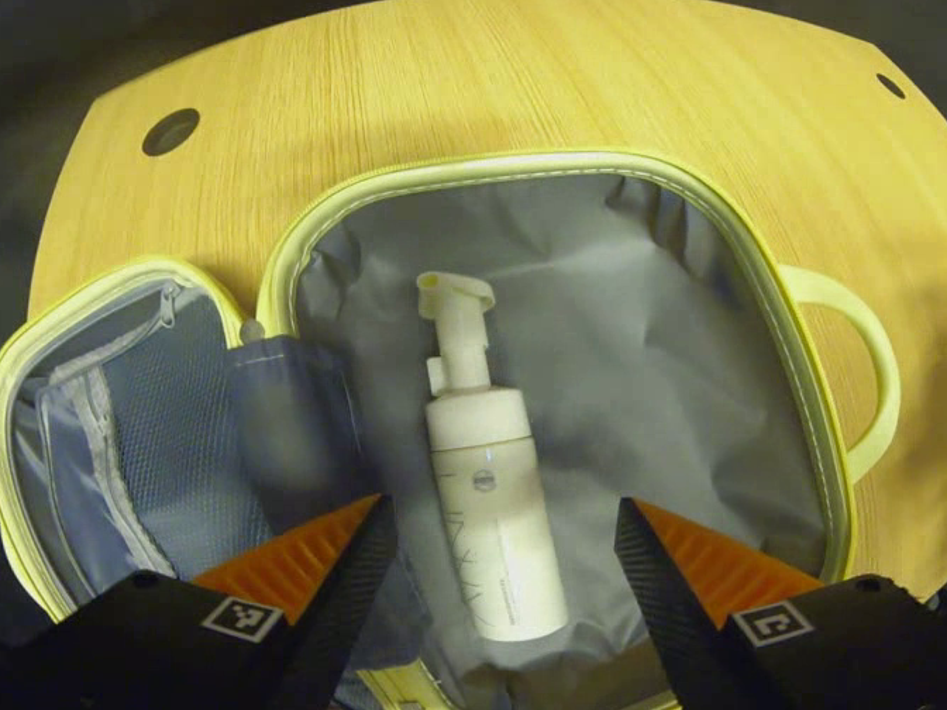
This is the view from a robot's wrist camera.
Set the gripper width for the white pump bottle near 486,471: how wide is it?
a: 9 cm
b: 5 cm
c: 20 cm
b
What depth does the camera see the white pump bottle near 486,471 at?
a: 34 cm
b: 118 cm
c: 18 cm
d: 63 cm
c
